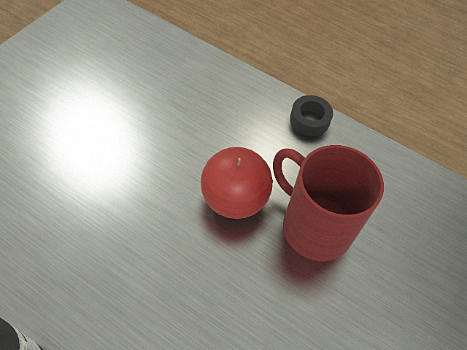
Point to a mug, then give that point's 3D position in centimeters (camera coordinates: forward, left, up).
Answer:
[334, 191], at (51.8, -11.3, -1.8)

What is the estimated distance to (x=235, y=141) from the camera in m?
0.579

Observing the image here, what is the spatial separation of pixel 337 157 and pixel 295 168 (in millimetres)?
100

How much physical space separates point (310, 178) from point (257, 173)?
0.201ft

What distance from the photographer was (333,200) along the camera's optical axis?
53.3 cm

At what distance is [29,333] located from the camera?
0.445 metres

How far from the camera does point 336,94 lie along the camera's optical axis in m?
1.816

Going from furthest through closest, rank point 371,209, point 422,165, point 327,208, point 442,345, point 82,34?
point 82,34, point 422,165, point 327,208, point 442,345, point 371,209

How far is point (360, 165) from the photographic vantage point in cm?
46.0

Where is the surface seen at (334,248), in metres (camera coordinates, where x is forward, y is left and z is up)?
(0.471, -0.103, -0.075)

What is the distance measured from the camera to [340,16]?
206.5 centimetres

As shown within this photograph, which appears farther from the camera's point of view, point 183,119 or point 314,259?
point 183,119

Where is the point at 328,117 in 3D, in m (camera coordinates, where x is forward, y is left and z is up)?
(0.583, -0.120, 0.072)

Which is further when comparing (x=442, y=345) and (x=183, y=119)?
(x=183, y=119)

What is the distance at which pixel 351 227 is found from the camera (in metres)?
0.431

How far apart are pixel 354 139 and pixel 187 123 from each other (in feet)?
0.701

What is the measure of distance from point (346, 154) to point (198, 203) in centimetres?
17.5

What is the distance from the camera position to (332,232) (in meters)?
0.439
